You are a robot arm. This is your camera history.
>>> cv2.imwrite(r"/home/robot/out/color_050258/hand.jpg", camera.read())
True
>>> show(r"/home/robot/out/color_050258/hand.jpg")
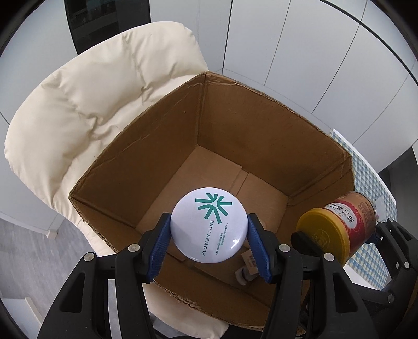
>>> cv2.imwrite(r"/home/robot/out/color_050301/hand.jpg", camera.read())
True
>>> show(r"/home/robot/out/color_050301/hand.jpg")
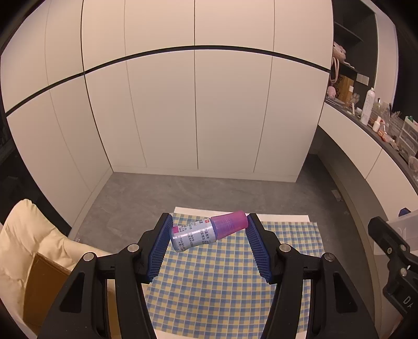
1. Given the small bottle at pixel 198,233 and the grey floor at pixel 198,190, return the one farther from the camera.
grey floor
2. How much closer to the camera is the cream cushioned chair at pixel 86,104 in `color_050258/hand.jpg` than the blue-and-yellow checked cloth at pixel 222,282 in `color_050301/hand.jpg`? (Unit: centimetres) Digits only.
17.6
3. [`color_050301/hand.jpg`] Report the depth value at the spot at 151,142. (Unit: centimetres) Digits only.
119.5
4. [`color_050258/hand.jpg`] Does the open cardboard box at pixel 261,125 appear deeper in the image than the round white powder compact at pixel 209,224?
Yes.
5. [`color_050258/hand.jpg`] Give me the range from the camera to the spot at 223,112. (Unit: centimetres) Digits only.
28.7
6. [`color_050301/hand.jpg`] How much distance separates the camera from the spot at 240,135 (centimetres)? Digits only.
109.8
